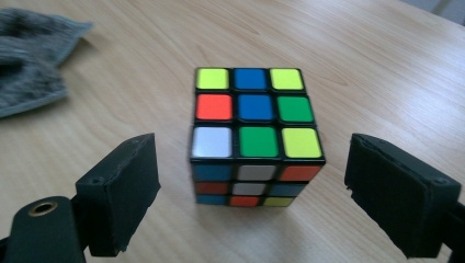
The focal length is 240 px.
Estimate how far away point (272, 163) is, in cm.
9.5
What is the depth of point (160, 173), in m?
0.150
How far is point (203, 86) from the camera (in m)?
0.114
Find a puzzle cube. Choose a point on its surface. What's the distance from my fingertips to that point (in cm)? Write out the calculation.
Where the fingertips would meet: at (250, 145), depth ≈ 11.2 cm
Puzzle cube: at (252, 128), depth ≈ 9.3 cm
Ahead = object depth − fingertip depth = 9.3 − 11.2 = -1.9 cm
Right of the fingertips ≈ -0.1 cm
Down from the fingertips ≈ -0.8 cm
Distance = √(ahead² + right² + down²) = √((-1.9)² + (-0.1)² + (-0.8)²) = 2.1 cm
